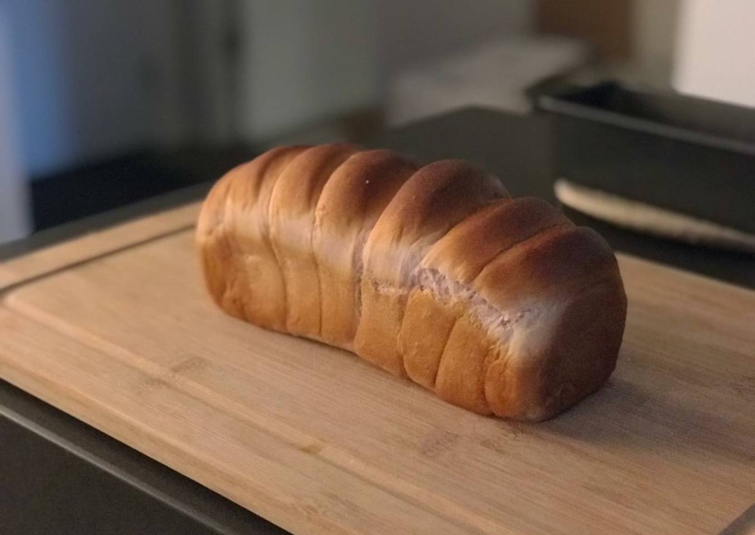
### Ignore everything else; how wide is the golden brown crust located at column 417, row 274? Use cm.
about 11.4 centimetres

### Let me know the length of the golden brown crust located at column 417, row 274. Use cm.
about 23.0 centimetres

